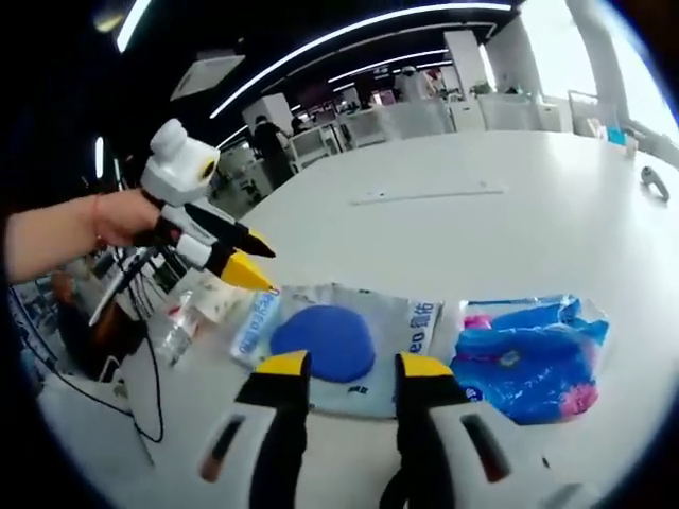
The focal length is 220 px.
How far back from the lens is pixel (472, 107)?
It's 202.8 centimetres away.

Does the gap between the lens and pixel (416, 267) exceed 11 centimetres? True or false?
True

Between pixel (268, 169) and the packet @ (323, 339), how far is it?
Looks like 372.8 centimetres.

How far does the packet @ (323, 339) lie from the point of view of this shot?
It's 19.4 centimetres away.

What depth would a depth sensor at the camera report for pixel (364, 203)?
That's 42.9 centimetres.

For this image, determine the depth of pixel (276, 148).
Its depth is about 312.1 centimetres.

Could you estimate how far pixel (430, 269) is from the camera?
23.5 centimetres, roughly.

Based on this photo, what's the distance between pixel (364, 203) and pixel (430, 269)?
About 23.6 centimetres apart.

